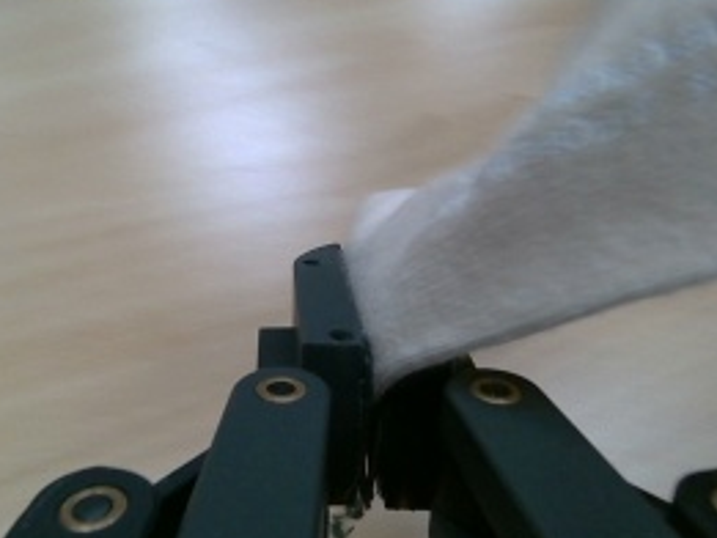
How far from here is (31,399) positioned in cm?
15.4

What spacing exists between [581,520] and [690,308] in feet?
0.501

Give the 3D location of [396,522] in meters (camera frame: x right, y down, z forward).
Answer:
(0.008, 0.057, 0.134)

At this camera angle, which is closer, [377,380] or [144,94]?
[377,380]

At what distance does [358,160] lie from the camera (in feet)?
0.767

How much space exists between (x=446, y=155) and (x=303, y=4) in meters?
0.153

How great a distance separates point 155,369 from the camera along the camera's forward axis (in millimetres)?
163

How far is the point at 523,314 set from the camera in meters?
0.093

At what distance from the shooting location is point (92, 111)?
254 mm

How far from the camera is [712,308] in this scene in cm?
18.8

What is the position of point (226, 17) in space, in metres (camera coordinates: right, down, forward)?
(-0.072, -0.136, 0.320)

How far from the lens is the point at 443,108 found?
26.1 cm

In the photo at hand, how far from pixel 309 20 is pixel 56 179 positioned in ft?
0.538

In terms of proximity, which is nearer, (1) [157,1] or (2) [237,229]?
(2) [237,229]

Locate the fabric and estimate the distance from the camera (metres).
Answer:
(616, 193), 0.098 metres

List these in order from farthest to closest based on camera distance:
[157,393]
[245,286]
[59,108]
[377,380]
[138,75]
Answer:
[138,75] > [59,108] > [245,286] > [157,393] > [377,380]

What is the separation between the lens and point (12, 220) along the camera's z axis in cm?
20.4

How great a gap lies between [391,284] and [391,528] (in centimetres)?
6.4
